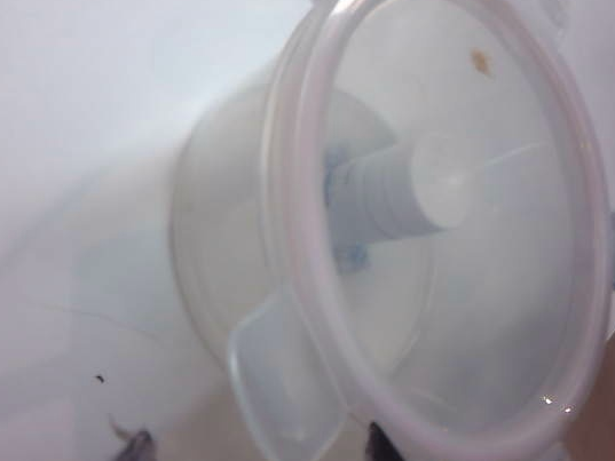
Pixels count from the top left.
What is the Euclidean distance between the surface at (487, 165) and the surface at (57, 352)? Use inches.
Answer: about 7.2 in
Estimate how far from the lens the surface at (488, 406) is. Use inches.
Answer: about 7.5 in
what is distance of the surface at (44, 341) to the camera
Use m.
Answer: about 0.151 m
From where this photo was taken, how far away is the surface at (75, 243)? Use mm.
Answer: about 162 mm
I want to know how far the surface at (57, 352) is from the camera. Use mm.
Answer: about 153 mm
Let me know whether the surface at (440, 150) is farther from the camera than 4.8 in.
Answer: yes
